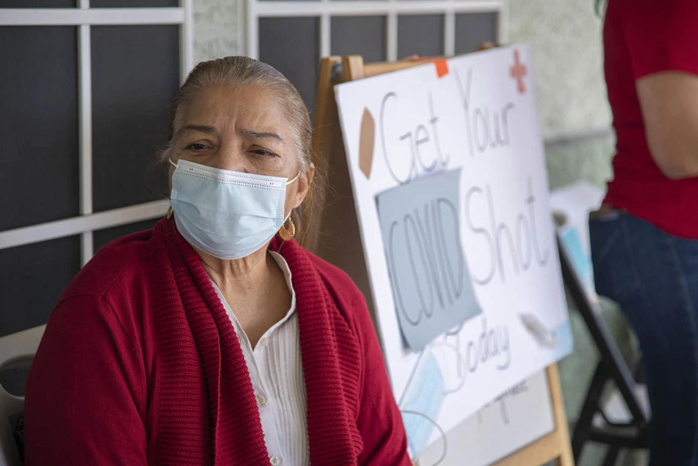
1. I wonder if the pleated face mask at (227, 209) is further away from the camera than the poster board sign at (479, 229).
nope
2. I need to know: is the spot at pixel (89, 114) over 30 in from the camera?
yep
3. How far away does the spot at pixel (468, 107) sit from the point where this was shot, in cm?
about 186.6 cm
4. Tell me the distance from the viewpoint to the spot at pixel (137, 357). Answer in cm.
about 134.9 cm
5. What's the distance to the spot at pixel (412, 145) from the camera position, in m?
about 1.746 m
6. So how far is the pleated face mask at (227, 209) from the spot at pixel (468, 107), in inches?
about 23.6 in
